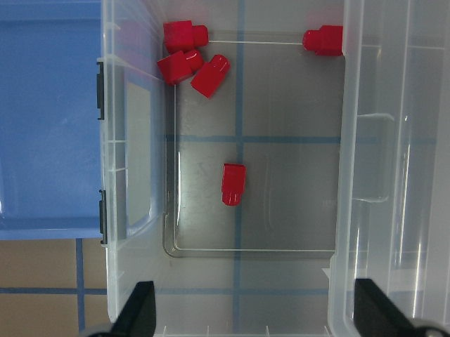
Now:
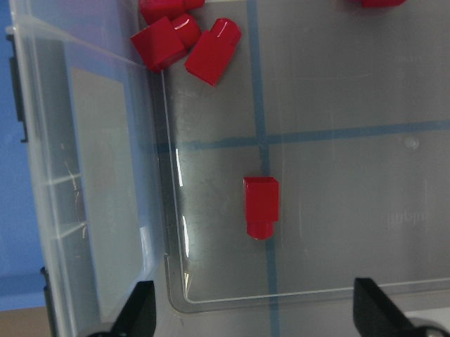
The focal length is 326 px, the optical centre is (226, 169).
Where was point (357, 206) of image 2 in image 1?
[301, 192]
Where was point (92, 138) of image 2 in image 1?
[132, 122]
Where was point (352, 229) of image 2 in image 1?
[297, 207]
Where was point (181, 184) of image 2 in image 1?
[180, 164]
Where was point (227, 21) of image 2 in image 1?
[221, 57]
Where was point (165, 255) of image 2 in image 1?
[164, 213]
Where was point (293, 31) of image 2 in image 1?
[266, 67]
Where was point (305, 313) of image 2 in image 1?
[259, 265]
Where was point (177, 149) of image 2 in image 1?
[180, 140]
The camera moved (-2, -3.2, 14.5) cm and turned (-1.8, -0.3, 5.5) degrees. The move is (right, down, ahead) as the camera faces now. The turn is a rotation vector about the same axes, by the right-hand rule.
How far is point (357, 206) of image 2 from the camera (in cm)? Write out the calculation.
In image 1: (301, 192)
Lens distortion: small
With the camera's turn undone = (301, 192) rotated by (1.8, 0.3, -5.5) degrees = (304, 174)
Parallax in x = 304 - 357 = -53 px
Pixels from centre = 304 - 226 = 78 px
Depth = (focal length * move right - pixels from centre * move ahead) / parallax = (326 * (-2) - 78 * 14.5) / (-53) = (-652 - 1131) / (-53) = -1783 / (-53) = 33.6 cm
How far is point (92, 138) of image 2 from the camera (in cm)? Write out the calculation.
In image 1: (132, 122)
Lens distortion: small
With the camera's turn undone = (132, 122) rotated by (1.8, 0.3, -5.5) degrees = (129, 121)
Parallax in x = 129 - 92 = 37 px
Pixels from centre = 129 - 226 = -97 px
Depth = (focal length * move right - pixels from centre * move ahead) / parallax = (326 * (-2) - (-97) * 14.5) / 37 = (-652 - (-1406.5)) / 37 = 754.5 / 37 = 20.4 cm
